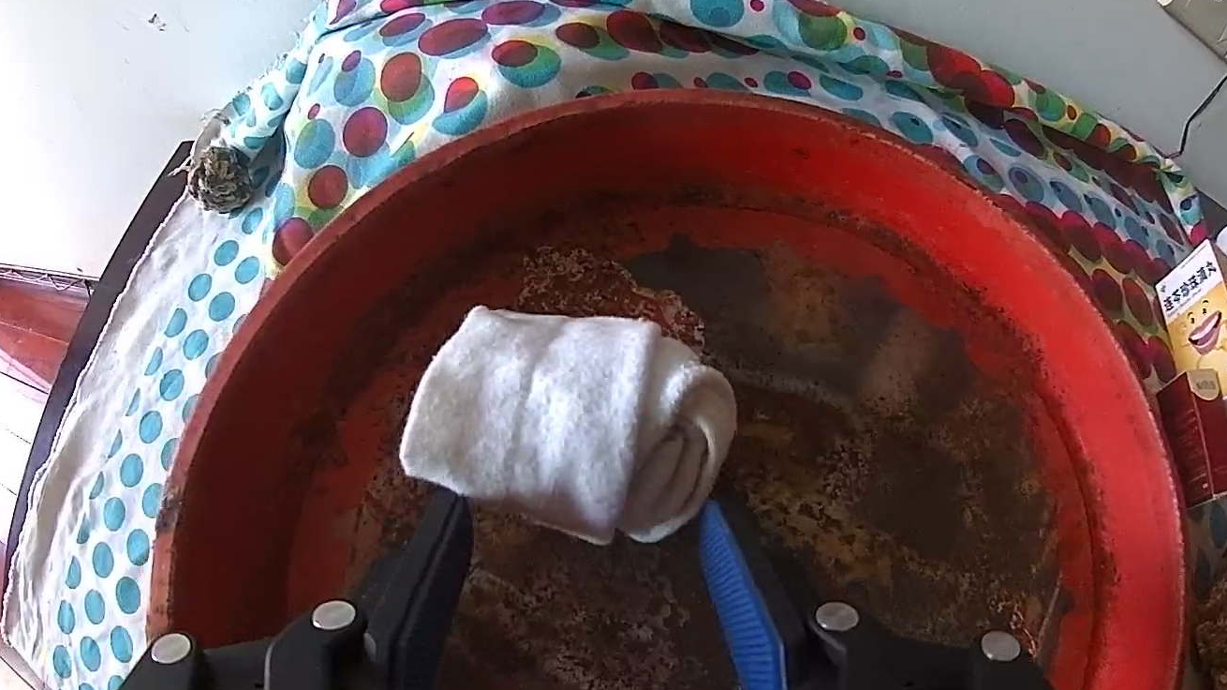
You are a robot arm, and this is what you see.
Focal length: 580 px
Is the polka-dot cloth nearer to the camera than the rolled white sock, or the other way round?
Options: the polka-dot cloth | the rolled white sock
the rolled white sock
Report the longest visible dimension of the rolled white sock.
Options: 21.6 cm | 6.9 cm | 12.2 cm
6.9 cm
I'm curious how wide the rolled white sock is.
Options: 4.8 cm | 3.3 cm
4.8 cm
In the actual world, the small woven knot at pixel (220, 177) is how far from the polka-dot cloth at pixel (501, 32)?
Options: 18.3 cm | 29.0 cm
29.0 cm
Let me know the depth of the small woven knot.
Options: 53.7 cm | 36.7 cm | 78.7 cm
36.7 cm
